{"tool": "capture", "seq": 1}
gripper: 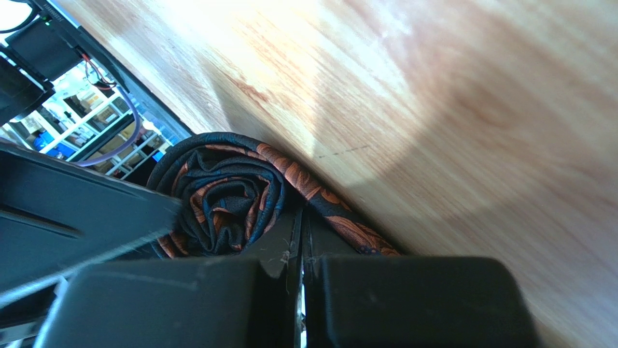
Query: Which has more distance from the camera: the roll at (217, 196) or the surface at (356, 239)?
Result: The roll at (217, 196).
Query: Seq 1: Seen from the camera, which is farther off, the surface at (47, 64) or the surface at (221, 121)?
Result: The surface at (47, 64).
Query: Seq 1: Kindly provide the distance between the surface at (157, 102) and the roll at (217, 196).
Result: 26.6 centimetres.
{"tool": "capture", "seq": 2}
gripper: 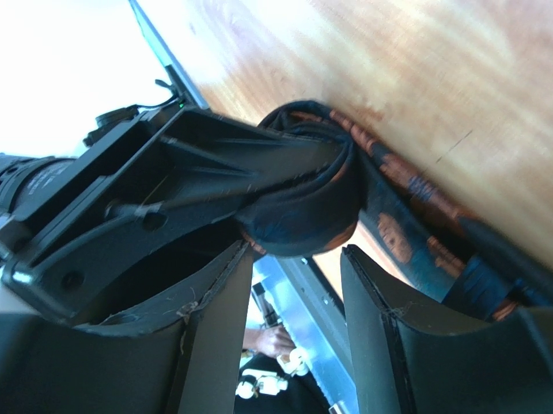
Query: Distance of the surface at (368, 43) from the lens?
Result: 12.1 centimetres.
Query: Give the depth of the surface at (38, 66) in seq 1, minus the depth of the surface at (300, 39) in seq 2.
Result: 22.4 centimetres.
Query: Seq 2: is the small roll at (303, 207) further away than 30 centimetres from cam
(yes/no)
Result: No.
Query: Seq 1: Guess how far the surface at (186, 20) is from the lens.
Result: 9.7 centimetres.
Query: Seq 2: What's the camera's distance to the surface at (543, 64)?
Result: 7.2 centimetres.
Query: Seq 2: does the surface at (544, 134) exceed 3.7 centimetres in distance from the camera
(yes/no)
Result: Yes.
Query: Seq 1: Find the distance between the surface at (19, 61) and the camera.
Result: 37.8 centimetres.
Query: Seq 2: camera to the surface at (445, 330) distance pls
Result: 6.2 centimetres.
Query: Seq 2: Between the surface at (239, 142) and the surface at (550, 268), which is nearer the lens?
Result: The surface at (550, 268).
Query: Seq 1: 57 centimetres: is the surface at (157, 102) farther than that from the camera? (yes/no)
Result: No.
